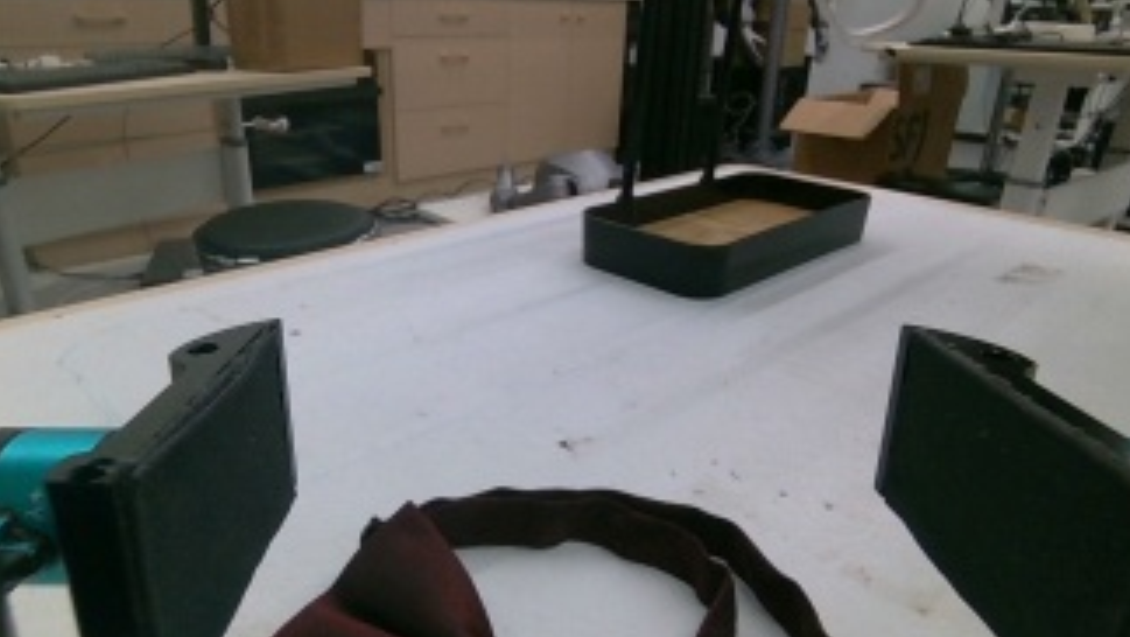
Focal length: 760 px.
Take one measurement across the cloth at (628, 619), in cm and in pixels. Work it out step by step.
True span ≈ 12.6 cm
Opposite edges: (295, 619), (816, 619)
Span in pixels = 816 − 295 = 521 px
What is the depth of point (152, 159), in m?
1.82
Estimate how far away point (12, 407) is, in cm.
29.3
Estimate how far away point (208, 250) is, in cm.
123.7
